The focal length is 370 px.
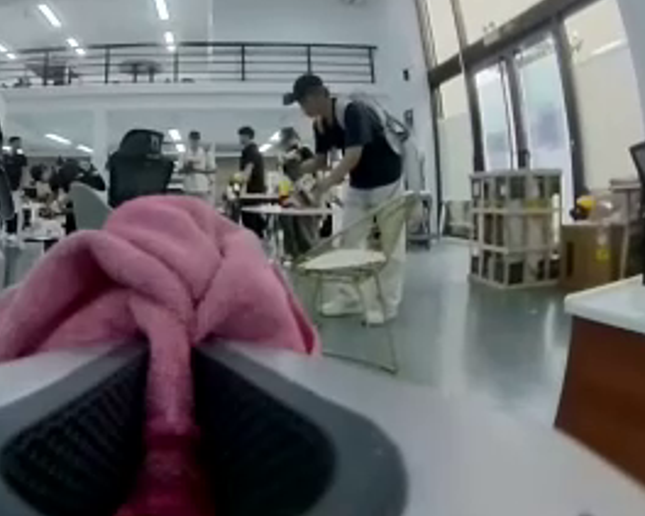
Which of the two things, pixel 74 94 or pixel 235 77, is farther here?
pixel 235 77

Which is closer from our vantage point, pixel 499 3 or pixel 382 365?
pixel 382 365

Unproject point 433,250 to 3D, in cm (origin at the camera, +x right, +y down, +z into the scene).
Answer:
(143.4, -6.7, 506.1)

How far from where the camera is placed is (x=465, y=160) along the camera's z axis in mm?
5312

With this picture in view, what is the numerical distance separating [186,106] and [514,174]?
4.847 m

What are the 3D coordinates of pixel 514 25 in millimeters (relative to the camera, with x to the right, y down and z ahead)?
(2452, -2484, 3878)

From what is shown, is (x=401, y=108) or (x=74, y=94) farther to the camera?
(x=401, y=108)

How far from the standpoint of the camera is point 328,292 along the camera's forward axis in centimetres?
249.6

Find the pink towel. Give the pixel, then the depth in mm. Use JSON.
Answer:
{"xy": [142, 272], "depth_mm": 99}

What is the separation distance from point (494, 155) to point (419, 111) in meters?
1.594

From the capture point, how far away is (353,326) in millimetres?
2189

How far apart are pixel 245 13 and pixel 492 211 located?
5.646 metres

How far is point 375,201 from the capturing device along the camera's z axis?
2173 millimetres

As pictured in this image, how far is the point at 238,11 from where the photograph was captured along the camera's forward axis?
5.792 meters

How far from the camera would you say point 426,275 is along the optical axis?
11.787ft

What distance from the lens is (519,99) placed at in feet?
13.775

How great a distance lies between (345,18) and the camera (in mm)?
6326

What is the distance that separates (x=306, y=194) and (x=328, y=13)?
238.65 inches
